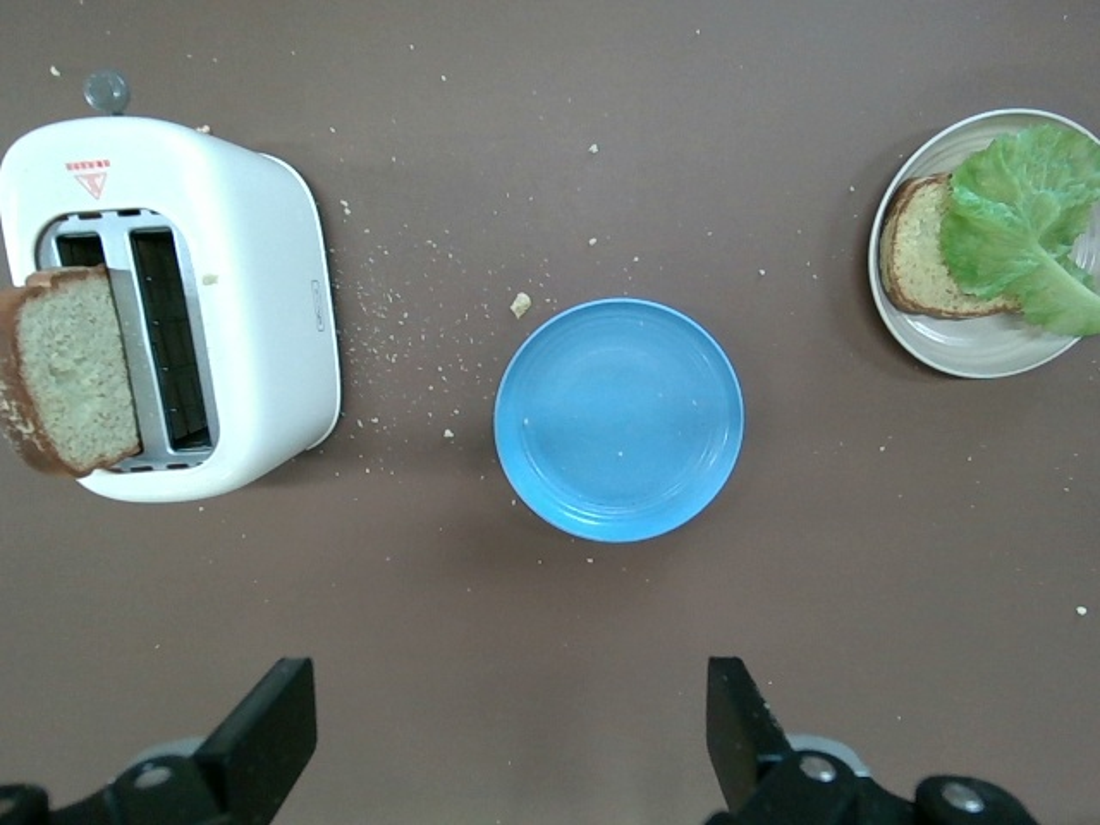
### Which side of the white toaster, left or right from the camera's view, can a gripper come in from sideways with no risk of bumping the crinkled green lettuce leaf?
left

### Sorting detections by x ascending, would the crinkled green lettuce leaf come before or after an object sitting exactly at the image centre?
after

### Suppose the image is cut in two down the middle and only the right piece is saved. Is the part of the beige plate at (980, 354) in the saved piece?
yes

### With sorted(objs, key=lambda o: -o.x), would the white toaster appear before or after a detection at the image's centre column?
after

